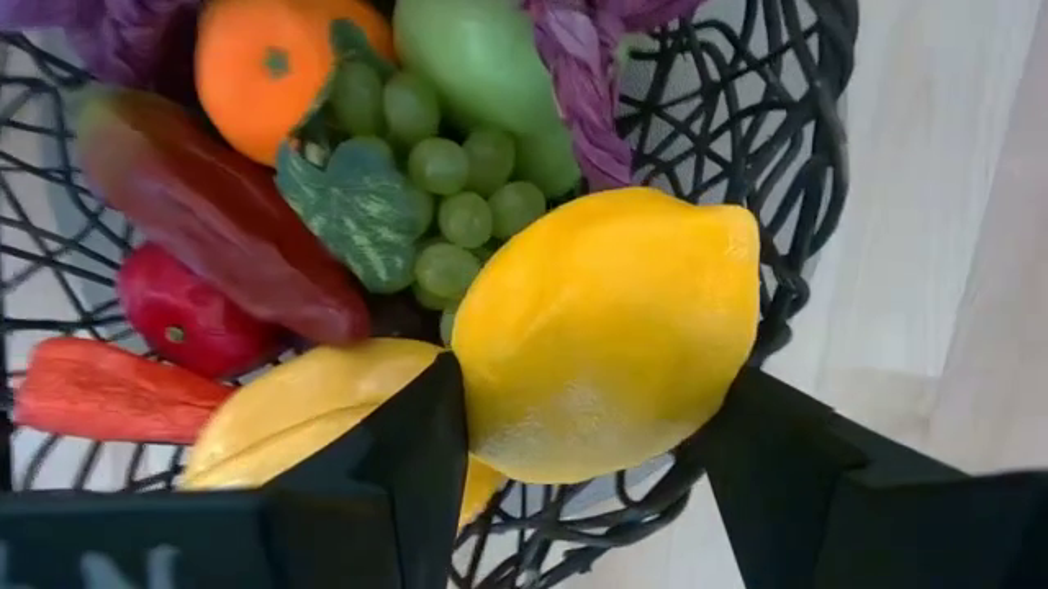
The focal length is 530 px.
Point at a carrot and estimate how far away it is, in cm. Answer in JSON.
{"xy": [108, 391], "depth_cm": 19.4}
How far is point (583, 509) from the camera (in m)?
0.25
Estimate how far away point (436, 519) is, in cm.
7.4
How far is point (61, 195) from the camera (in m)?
0.27
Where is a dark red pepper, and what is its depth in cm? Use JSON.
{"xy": [205, 210], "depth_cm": 17.6}
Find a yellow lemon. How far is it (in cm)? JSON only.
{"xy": [605, 332], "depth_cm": 8.5}
